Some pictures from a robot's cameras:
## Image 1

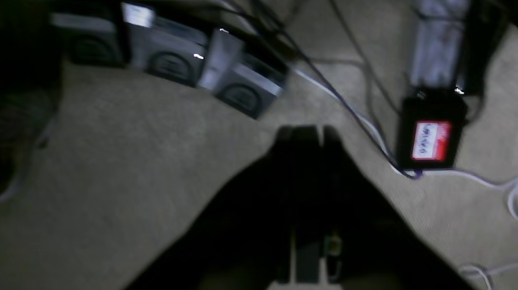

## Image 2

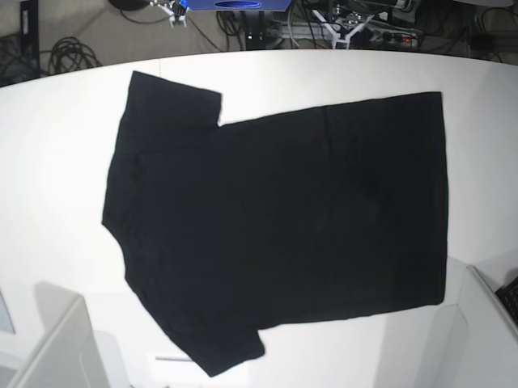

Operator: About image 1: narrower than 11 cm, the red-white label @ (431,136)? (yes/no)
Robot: Yes.
